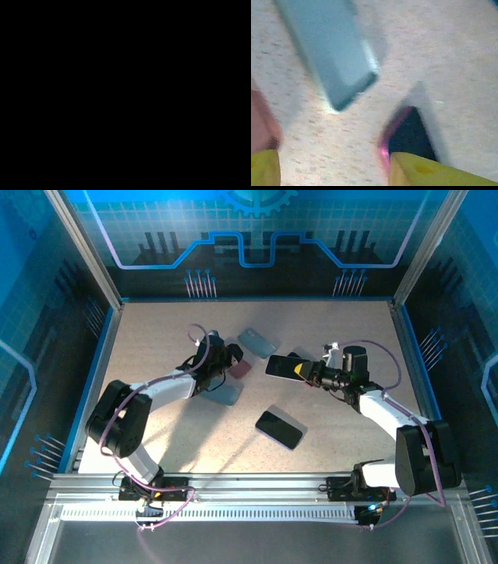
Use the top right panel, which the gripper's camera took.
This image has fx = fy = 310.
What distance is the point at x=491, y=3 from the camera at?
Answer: 23.6 inches
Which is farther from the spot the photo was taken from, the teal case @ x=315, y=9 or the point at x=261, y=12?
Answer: the teal case @ x=315, y=9
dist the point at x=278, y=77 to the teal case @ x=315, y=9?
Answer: 2.6 inches
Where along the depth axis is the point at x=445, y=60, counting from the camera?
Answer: 16.5 inches
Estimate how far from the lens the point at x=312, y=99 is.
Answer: 9.2 inches
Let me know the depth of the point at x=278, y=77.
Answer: 8.3 inches
